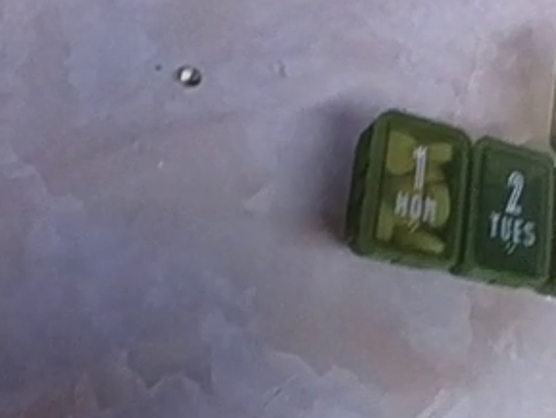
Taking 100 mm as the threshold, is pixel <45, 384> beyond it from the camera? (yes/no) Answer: yes
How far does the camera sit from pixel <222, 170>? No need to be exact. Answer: 191 mm from the camera.
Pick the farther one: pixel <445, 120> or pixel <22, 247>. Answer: The farther one is pixel <445, 120>.
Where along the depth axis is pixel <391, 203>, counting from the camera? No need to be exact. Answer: 174 mm from the camera.
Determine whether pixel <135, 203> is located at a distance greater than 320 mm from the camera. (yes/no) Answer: no
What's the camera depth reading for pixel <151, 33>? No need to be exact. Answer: Looks like 196 mm.
